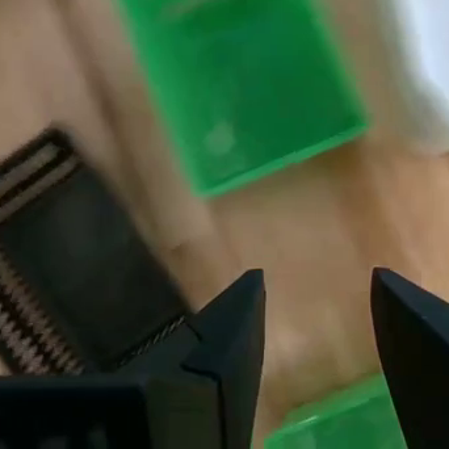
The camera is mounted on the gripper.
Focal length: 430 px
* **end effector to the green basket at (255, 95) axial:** 23 cm
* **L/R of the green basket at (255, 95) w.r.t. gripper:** left
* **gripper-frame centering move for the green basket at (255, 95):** left: 3 cm / up: 3 cm
